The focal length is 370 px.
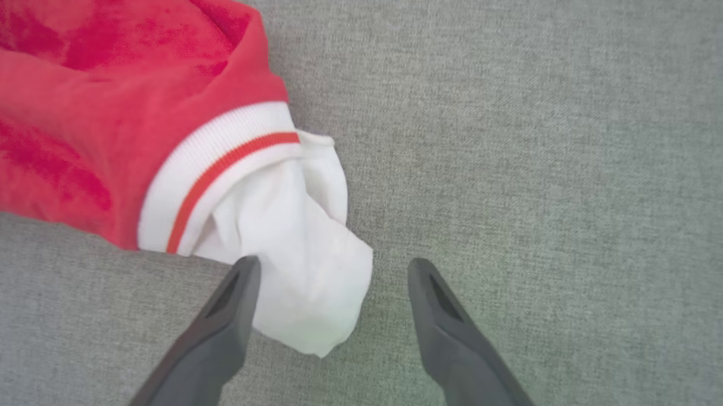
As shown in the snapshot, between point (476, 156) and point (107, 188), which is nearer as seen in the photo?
point (107, 188)

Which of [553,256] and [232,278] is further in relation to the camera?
[553,256]

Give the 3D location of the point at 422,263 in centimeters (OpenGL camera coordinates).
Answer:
(1.6, -1.6, -10.0)

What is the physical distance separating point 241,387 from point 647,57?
197 mm

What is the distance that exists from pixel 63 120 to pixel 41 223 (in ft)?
0.239

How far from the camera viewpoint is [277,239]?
104 mm

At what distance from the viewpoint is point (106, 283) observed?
5.50 inches

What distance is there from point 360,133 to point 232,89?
57 mm

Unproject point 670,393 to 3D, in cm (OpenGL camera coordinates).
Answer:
(9.9, -6.1, -12.5)

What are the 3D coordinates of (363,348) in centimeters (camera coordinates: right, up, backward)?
(0.0, -5.1, -13.2)

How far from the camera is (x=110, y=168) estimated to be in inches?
3.89

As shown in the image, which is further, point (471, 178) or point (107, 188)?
point (471, 178)

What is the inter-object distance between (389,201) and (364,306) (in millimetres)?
39

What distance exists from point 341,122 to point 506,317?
0.092 m

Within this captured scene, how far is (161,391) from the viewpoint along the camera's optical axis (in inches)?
2.44

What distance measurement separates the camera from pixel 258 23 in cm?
11.7

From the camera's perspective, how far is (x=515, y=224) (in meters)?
0.137

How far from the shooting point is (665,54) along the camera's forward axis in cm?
15.1

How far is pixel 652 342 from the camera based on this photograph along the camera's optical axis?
0.419 feet

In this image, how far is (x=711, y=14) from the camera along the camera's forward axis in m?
0.156

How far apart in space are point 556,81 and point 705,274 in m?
0.083
